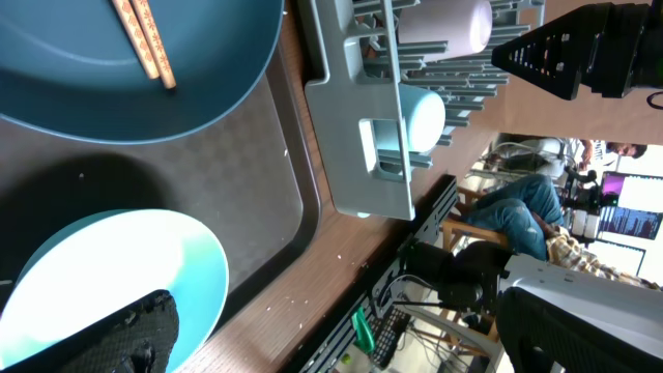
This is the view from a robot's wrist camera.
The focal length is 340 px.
Left or right: which lateral move takes the gripper away from the blue plate near (79, 93)?
Right
In the picture, does the light blue cup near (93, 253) sit to the left or to the right of the jaws of the gripper?
Left
Is the gripper's fingertip position past the blue plate near (79, 93) after moving 0.06 m forward? Write 1 for yes and 0 for no.
0
Using the blue plate near (79, 93) as the origin, is the light blue cup up or down along the image's vertical axis?
Down
